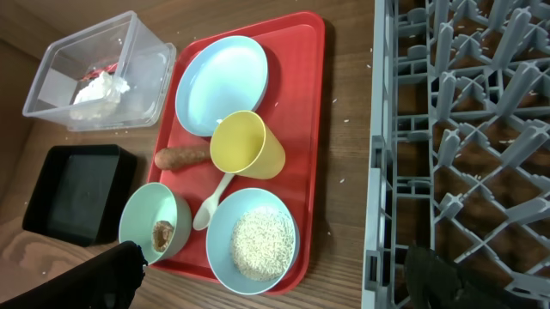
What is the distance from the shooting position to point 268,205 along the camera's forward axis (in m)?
0.360

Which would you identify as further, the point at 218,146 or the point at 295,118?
the point at 295,118

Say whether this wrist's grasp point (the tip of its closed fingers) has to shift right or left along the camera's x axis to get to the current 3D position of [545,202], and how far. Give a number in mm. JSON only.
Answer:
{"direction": "right", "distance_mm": 179}

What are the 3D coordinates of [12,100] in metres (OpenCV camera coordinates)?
(-0.717, -0.147, 0.762)

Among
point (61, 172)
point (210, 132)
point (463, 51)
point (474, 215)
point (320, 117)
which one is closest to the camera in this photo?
point (474, 215)

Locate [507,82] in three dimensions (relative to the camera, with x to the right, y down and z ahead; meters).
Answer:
(0.242, -0.073, 0.283)

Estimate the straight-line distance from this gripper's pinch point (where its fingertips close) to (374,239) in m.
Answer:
0.148

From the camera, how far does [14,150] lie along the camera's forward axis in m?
0.765

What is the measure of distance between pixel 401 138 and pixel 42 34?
39.71 inches

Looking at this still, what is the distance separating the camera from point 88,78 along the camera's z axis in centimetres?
67.6

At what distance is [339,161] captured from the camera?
35.0 centimetres

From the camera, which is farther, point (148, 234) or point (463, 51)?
point (148, 234)

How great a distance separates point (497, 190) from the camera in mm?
268

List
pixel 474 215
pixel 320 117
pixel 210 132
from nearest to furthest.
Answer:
pixel 474 215, pixel 320 117, pixel 210 132

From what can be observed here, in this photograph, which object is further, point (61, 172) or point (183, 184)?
point (61, 172)

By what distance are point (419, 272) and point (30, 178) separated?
0.908 meters

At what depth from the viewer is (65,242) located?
1.835ft

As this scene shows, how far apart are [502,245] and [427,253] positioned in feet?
0.804

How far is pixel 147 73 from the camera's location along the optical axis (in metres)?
0.527

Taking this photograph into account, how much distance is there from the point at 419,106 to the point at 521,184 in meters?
0.122

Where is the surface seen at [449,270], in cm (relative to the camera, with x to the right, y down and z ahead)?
(4.7, 3.1, 7.3)

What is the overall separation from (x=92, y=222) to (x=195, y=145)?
280mm

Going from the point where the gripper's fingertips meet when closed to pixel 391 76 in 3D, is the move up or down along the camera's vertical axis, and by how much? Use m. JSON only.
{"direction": "up", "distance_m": 0.116}

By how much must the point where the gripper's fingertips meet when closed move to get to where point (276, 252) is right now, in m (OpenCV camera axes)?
(0.005, 0.084, 0.241)

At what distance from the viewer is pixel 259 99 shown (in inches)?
16.20

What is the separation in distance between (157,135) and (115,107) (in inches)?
3.56

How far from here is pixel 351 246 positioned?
0.314 metres
